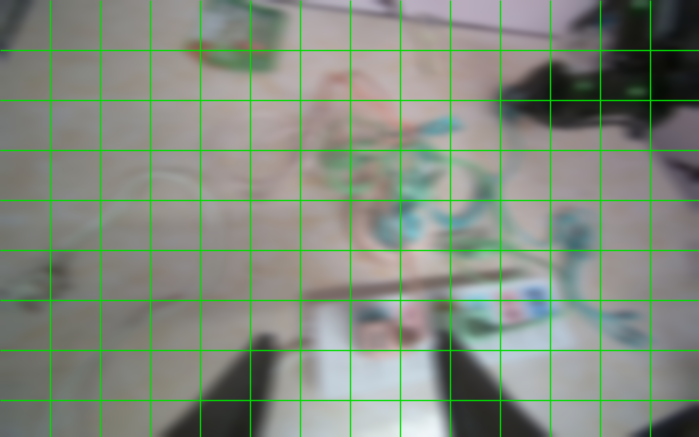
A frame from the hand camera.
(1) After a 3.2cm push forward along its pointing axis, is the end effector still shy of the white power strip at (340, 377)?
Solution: Yes.
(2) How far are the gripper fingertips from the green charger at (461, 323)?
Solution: 16.8cm.
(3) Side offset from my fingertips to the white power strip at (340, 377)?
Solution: Left: 1.1cm.
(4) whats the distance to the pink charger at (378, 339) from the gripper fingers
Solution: 12.3cm.
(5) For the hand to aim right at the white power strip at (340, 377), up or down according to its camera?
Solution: Down.
